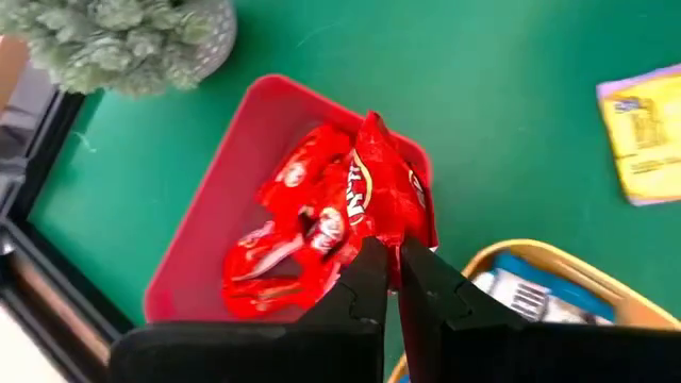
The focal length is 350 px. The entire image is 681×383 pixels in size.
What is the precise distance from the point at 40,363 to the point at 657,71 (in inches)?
21.63

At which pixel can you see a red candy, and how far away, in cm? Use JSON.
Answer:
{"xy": [387, 197], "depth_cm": 11.5}

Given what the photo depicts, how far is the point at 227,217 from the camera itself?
255mm

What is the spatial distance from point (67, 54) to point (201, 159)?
0.386ft

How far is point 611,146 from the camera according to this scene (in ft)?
0.69

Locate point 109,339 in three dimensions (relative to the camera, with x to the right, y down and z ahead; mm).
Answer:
(-210, 130, 305)

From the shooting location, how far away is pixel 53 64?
21.6cm

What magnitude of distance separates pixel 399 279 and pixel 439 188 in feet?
0.55

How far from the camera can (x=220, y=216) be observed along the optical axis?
24.9 cm

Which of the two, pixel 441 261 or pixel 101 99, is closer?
pixel 441 261

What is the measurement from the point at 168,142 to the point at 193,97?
0.156ft

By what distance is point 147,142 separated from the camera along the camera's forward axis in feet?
1.07

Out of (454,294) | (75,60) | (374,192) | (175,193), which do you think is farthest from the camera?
(175,193)

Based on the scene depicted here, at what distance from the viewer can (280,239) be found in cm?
24.8

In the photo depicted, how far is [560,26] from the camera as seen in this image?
22.4cm

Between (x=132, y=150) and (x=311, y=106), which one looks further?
(x=132, y=150)

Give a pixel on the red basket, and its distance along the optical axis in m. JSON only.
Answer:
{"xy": [239, 169], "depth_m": 0.241}

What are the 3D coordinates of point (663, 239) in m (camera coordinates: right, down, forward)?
(0.188, 0.027, 0.201)

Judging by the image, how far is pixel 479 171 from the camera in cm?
23.4
